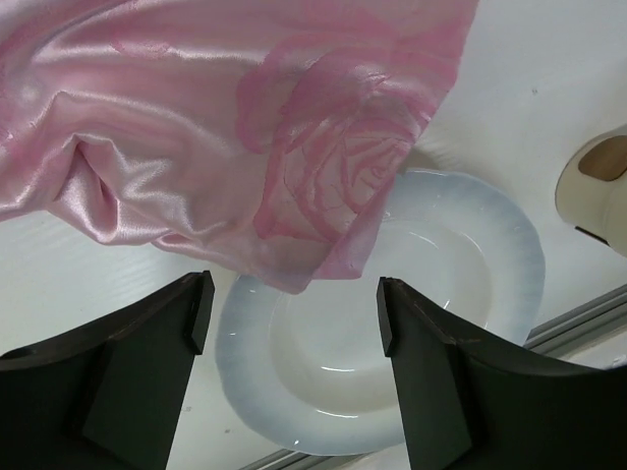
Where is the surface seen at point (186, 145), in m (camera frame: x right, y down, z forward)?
(-0.060, -0.042, 0.187)

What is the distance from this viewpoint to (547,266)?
304 millimetres

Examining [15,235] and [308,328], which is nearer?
[15,235]

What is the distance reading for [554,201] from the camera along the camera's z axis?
28.0cm

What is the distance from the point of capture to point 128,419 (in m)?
0.090

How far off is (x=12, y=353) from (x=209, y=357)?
19.4 cm

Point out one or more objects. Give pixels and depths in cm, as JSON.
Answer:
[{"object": "shiny rose-patterned cloth", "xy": [187, 114], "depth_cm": 18.6}, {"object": "cup", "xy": [593, 186], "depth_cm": 24.9}, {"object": "plate", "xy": [471, 287], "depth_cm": 27.2}]

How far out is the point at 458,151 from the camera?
0.244m

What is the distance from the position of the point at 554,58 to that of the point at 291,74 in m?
0.158

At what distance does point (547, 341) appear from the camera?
342 millimetres

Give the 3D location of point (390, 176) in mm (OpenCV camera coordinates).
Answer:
(36, -27, 188)

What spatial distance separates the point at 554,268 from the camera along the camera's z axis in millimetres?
308

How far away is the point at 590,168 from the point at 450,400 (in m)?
0.239

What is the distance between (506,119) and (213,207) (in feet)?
0.596

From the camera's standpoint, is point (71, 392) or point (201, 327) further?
point (201, 327)

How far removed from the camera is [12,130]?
7.00 inches

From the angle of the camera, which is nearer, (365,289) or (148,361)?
(148,361)

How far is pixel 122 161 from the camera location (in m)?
0.179
